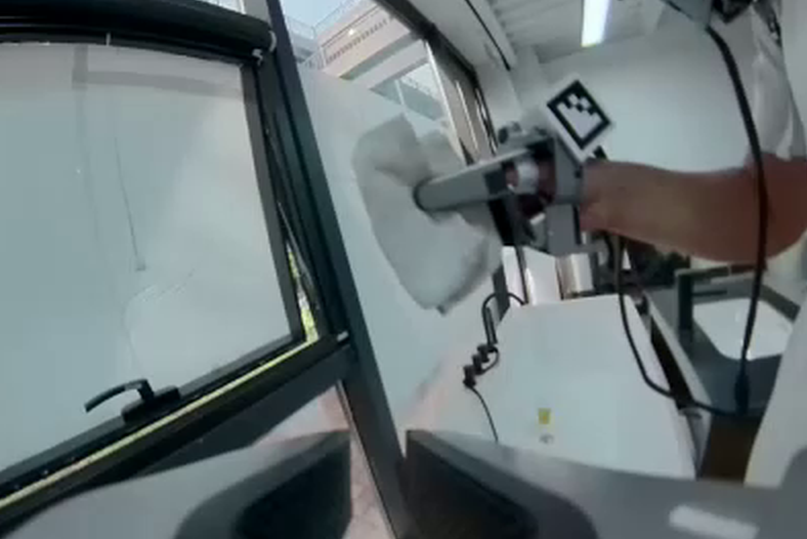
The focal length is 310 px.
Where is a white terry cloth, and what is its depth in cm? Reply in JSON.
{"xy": [447, 253], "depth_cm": 23.9}
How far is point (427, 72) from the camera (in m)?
1.837
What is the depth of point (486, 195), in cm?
22.3
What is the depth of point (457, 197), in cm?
22.7
